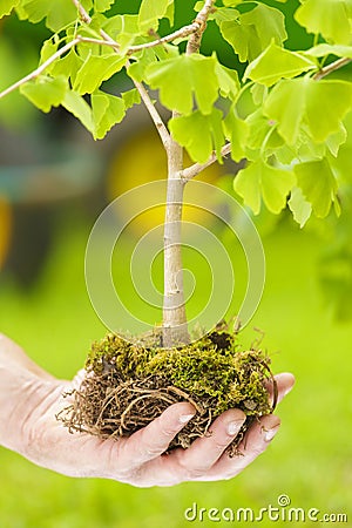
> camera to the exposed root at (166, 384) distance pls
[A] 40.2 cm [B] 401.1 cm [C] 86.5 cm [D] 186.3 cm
C
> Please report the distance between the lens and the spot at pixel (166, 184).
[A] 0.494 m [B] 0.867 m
B
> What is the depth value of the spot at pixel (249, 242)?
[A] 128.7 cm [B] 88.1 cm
B
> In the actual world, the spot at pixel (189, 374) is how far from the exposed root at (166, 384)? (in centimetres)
1.6 cm
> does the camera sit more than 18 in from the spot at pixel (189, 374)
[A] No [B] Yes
B
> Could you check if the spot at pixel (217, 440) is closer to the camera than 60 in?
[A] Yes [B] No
A
